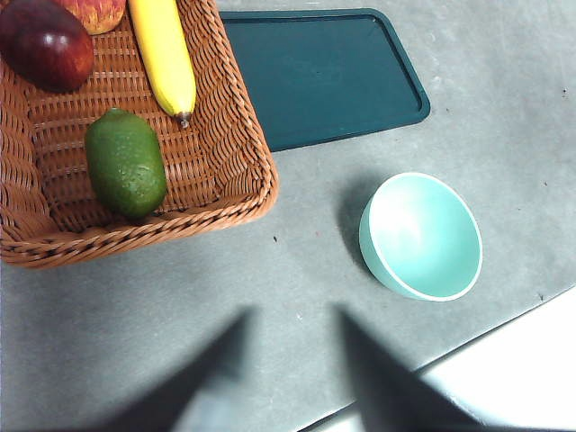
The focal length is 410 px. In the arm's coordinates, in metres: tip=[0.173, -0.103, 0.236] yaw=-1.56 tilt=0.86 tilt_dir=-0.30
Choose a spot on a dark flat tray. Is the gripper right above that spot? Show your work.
Dark flat tray: pixel (319, 76)
Spot straight below the gripper: (202, 374)
Gap right in the image ≈ 0.097 m
Gap up in the image ≈ 0.307 m
Image right, in the arm's axes = (cos(yaw), sin(yaw)) = (cos(-1.56), sin(-1.56)) = (0.011, -1.000)
Image up, in the arm's axes = (-sin(yaw), cos(yaw)) = (1.000, 0.011)
Move = gap right × image right + gap up × image up = 0.097 × (0.011, -1.000) + 0.307 × (1.000, 0.011) = (0.308, -0.094) m
Goal = tip + move = (0.173, -0.103) + (0.308, -0.094) = (0.481, -0.197) m
Distance to move = √(0.308² + (-0.094)²) = 0.322 m
Lined up (within 0.02 m)? 0.322 ≥ 0.02, so no
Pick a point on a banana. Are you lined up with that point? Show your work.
Banana: pixel (164, 54)
Spot straight below the gripper: (202, 374)
Gap right in the image ≈ -0.061 m
Gap up in the image ≈ 0.244 m
Image right, in the arm's axes = (cos(yaw), sin(yaw)) = (cos(-1.56), sin(-1.56)) = (0.011, -1.000)
Image up, in the arm's axes = (-sin(yaw), cos(yaw)) = (1.000, 0.011)
Move = gap right × image right + gap up × image up = -0.061 × (0.011, -1.000) + 0.244 × (1.000, 0.011) = (0.243, 0.064) m
Goal = tip + move = (0.173, -0.103) + (0.243, 0.064) = (0.416, -0.039) m
Distance to move = √(0.243² + 0.064²) = 0.251 m
Lined up (within 0.02 m)? 0.251 ≥ 0.02, so no
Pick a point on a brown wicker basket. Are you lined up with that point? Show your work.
Brown wicker basket: pixel (243, 135)
Spot straight below the gripper: (202, 374)
Gap right in the image ≈ 0.008 m
Gap up in the image ≈ 0.176 m
Image right, in the arm's axes = (cos(yaw), sin(yaw)) = (cos(-1.56), sin(-1.56)) = (0.011, -1.000)
Image up, in the arm's axes = (-sin(yaw), cos(yaw)) = (1.000, 0.011)
Move = gap right × image right + gap up × image up = 0.008 × (0.011, -1.000) + 0.176 × (1.000, 0.011) = (0.176, -0.006) m
Goal = tip + move = (0.173, -0.103) + (0.176, -0.006) = (0.349, -0.109) m
Distance to move = √(0.176² + (-0.006)²) = 0.176 m
Lined up (within 0.02 m)? 0.176 ≥ 0.02, so no
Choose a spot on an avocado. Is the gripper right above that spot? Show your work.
Avocado: pixel (126, 162)
Spot straight below the gripper: (202, 374)
Gap right in the image ≈ -0.073 m
Gap up in the image ≈ 0.131 m
Image right, in the arm's axes = (cos(yaw), sin(yaw)) = (cos(-1.56), sin(-1.56)) = (0.011, -1.000)
Image up, in the arm's axes = (-sin(yaw), cos(yaw)) = (1.000, 0.011)
Move = gap right × image right + gap up × image up = -0.073 × (0.011, -1.000) + 0.131 × (1.000, 0.011) = (0.130, 0.074) m
Goal = tip + move = (0.173, -0.103) + (0.130, 0.074) = (0.303, -0.029) m
Distance to move = √(0.130² + 0.074²) = 0.150 m
Lined up (within 0.02 m)? 0.150 ≥ 0.02, so no
